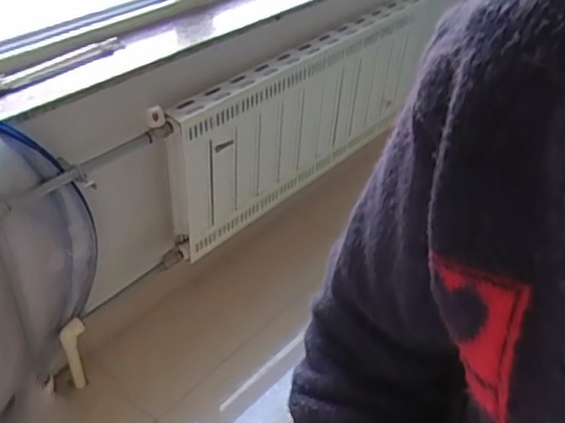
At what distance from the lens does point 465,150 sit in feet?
0.772

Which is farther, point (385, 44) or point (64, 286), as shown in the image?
point (385, 44)

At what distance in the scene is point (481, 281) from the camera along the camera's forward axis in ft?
0.787

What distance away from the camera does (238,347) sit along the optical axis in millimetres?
1856

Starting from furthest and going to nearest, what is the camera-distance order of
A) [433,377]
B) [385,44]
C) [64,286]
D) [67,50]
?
[385,44] > [64,286] > [67,50] > [433,377]

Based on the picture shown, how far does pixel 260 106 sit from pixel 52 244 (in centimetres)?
57.1

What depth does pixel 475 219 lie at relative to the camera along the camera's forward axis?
0.776 feet

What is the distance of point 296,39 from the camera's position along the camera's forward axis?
5.007 feet

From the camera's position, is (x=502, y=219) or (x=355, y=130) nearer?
(x=502, y=219)

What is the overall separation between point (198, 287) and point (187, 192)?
16.79 inches

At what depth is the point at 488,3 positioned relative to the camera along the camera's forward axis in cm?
24.7

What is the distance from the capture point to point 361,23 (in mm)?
1627

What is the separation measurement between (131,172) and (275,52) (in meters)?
0.494

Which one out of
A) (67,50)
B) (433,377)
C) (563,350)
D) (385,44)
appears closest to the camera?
(563,350)

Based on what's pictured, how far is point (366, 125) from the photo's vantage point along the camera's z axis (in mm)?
1954

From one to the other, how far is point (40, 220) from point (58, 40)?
33.3 centimetres

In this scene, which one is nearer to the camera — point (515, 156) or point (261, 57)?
point (515, 156)

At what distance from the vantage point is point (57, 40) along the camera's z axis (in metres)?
1.044

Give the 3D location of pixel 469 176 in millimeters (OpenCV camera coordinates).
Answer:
(74, -14, 236)

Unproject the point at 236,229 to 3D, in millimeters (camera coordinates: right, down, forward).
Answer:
(-133, 51, 1722)

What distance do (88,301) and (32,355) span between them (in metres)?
0.167

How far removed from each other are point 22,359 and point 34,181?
0.480 meters

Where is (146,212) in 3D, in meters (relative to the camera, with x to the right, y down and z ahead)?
(-0.317, 0.002, 1.406)
